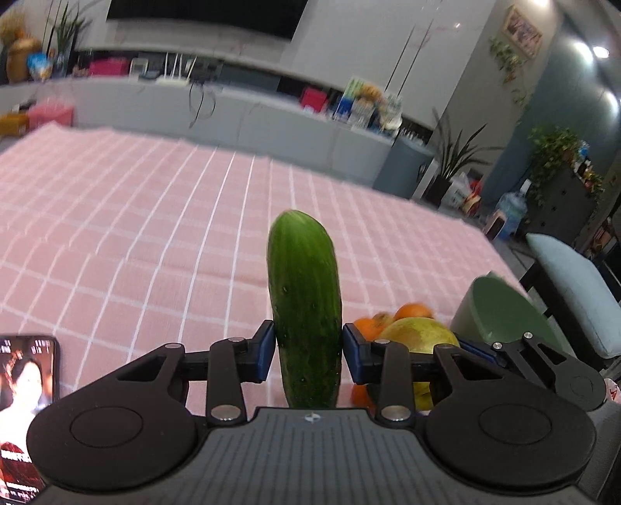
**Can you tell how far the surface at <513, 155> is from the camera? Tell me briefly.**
Relative to the camera, the surface at <513, 155> sits at a depth of 1.993 metres.

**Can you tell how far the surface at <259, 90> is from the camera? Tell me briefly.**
Relative to the camera, the surface at <259, 90> sits at a depth of 1.565 metres.

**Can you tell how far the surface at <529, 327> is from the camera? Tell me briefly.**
Relative to the camera, the surface at <529, 327> sits at a depth of 0.315 metres.

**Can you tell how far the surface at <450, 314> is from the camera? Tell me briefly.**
Relative to the camera, the surface at <450, 314> sits at a depth of 0.374 metres.

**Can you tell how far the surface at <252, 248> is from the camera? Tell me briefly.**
Relative to the camera, the surface at <252, 248> sits at a depth of 0.337 metres.

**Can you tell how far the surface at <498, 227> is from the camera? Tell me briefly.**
Relative to the camera, the surface at <498, 227> sits at a depth of 1.876 metres.

